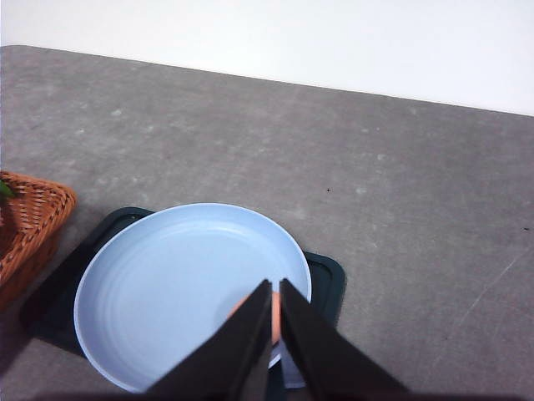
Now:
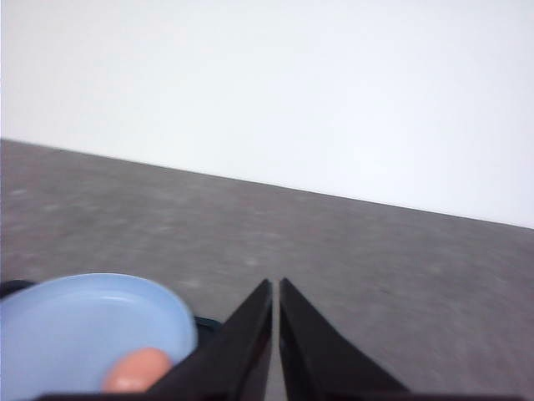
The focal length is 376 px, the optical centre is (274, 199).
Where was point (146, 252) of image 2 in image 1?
[248, 178]
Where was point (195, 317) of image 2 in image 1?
[305, 252]
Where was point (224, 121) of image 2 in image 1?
[324, 18]
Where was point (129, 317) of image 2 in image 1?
[240, 251]
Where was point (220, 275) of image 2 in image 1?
[328, 204]
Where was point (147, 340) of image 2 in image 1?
[260, 276]
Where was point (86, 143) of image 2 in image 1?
[175, 54]
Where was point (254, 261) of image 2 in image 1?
[365, 189]
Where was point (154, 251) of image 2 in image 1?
[256, 176]
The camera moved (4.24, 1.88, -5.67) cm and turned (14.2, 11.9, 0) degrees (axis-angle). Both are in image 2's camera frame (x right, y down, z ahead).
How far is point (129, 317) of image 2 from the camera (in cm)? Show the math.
In image 1: (240, 251)
Lens distortion: small
Corrected for the turn = (240, 251) rotated by (-14.2, -11.9, 0) degrees = (153, 356)
Parallax in y = 356 − 317 = 39 px
Pixels from centre = 356 − 199 = 157 px
Depth = (focal length × move down − pixels from centre × move ahead) ÷ parallax = (376 × 1.88 − 157 × (-5.67)) ÷ 39 = (706.88 − (-890.19)) ÷ 39 = 1597.07 ÷ 39 = 41.0 cm
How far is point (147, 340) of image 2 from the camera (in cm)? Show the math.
In image 1: (260, 276)
Lens distortion: small
Corrected for the turn = (260, 276) rotated by (-14.2, -11.9, 0) degrees = (175, 385)
Parallax in y = 385 − 340 = 45 px
Pixels from centre = 385 − 199 = 186 px
Depth = (focal length × move down − pixels from centre × move ahead) ÷ parallax = (376 × 1.88 − 186 × (-5.67)) ÷ 45 = (706.88 − (-1054.62)) ÷ 45 = 1761.5 ÷ 45 = 39.1 cm
